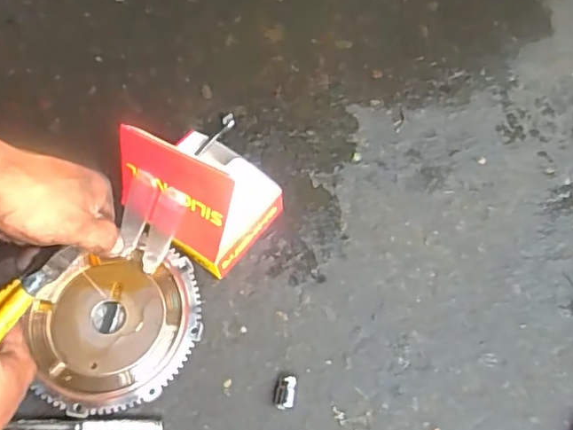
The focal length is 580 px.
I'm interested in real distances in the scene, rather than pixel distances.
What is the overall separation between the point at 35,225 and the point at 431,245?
0.413 metres

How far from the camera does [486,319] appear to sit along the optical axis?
602mm

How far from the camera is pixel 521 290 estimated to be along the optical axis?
2.022 feet

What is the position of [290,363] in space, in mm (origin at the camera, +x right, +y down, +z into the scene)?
(4, 149, 580)

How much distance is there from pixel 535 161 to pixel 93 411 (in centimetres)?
55.4

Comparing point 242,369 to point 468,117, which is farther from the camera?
point 468,117

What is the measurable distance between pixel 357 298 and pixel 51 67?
0.479m

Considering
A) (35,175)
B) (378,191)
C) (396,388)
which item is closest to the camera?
(35,175)

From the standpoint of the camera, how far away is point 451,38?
0.757 meters

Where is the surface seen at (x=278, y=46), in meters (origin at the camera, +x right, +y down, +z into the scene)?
(-0.010, -0.220, 0.760)

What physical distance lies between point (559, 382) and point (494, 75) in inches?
14.91

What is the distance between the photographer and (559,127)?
2.319 feet

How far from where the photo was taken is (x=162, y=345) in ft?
1.864

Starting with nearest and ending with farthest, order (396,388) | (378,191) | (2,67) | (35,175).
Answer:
(35,175) → (396,388) → (378,191) → (2,67)

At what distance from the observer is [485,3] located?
0.783 m

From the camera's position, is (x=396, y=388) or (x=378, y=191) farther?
(x=378, y=191)

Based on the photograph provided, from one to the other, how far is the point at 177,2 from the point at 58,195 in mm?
477

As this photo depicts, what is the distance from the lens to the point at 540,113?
717 millimetres

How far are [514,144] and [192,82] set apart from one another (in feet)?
1.311

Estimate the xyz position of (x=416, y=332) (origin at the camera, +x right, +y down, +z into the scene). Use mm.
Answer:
(134, 121, 596)

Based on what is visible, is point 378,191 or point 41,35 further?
point 41,35

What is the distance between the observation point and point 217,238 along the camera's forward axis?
1.849 ft

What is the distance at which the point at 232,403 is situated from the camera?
56.4cm
